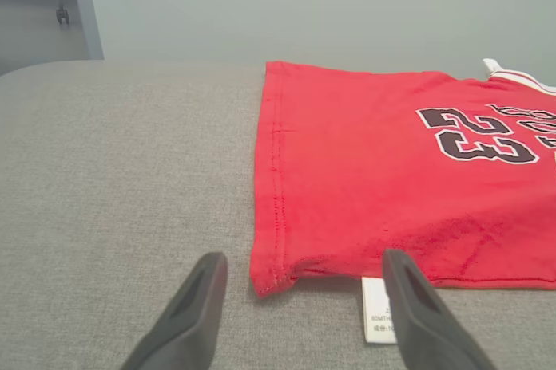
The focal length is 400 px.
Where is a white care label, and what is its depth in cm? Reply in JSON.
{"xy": [380, 335], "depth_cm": 18.6}
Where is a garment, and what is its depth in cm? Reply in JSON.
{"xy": [540, 187], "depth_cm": 27.6}
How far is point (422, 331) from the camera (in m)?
0.078
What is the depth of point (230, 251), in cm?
21.9
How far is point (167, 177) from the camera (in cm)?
26.4
